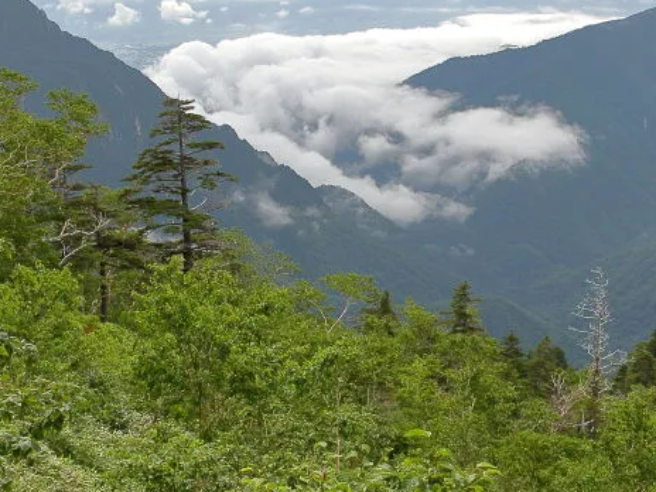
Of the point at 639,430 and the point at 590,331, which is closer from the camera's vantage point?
the point at 639,430

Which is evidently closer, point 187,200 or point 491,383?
point 491,383

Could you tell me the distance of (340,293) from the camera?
125 ft

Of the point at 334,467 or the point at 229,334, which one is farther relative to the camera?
the point at 229,334

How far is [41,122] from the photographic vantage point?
38.2 metres

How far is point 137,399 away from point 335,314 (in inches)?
1087

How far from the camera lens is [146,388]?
1949 cm

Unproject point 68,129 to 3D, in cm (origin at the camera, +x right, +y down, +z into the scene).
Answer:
(-1080, -487, 4059)

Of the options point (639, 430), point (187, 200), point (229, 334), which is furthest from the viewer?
point (187, 200)

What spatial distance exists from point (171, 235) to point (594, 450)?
902 inches

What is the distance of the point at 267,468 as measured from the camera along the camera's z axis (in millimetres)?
9623

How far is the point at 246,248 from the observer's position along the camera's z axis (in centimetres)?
4457

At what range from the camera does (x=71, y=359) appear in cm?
2540

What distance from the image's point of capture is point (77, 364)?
87.4ft

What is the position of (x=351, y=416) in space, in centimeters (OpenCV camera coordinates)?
(55, 393, 2236)

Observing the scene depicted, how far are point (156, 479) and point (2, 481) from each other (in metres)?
1.80

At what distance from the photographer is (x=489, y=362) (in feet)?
128

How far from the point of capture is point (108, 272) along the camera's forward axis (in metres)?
48.6

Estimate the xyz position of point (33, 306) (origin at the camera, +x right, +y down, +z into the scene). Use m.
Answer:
(-7.42, 1.51, 24.68)

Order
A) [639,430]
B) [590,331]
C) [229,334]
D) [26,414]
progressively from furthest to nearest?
[590,331] > [639,430] > [229,334] > [26,414]

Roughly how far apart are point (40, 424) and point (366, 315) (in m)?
44.6

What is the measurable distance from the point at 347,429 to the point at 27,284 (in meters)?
9.26

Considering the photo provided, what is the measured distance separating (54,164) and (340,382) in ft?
69.5
